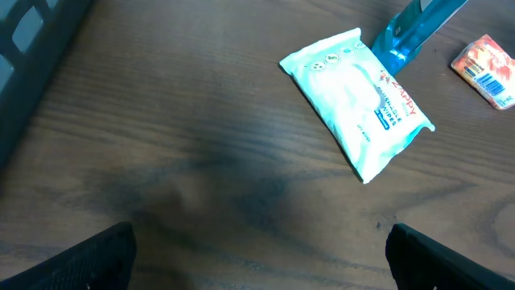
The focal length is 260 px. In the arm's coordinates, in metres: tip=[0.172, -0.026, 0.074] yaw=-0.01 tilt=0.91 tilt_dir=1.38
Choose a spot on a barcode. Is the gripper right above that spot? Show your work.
Barcode: at (484, 80)
Spot straight below the gripper: (227, 249)
Offset right in the picture ≈ 0.266 m
Offset up in the picture ≈ 0.175 m
Picture right, in the arm's axes = (cos(yaw), sin(yaw)) = (cos(-0.01), sin(-0.01)) = (1.000, -0.010)
Picture up, in the arm's axes = (-sin(yaw), cos(yaw)) = (0.010, 1.000)
Move = offset right * picture right + offset up * picture up = 0.266 * (1.000, -0.010) + 0.175 * (0.010, 1.000) = (0.268, 0.172) m
New position = tip + move = (0.172, -0.026) + (0.268, 0.172) = (0.440, 0.146) m
Length of the move = sqrt(0.268^2 + 0.172^2) = 0.318 m
Lined up (within 0.02 m)? 0.318 >= 0.02, so no
